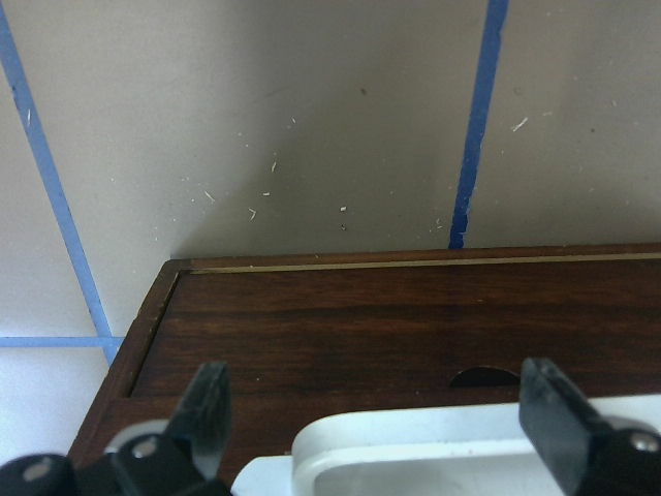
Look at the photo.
I wonder if the point at (x=200, y=353) is further away from the camera than the point at (x=405, y=416). Write 1 for yes and 0 for no. 1
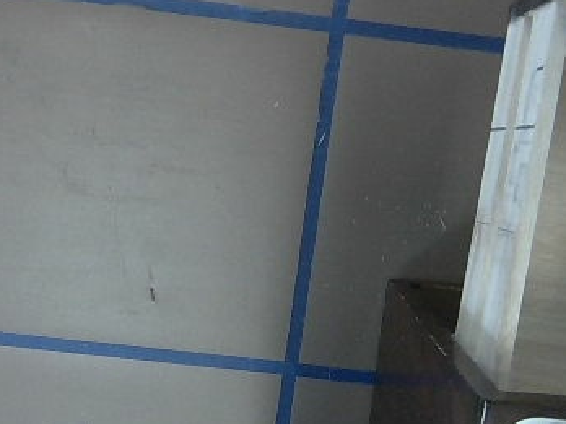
I wonder if the point at (x=508, y=338) is further away from the camera than the point at (x=243, y=400). Write 1 for yes and 0 for no. 0
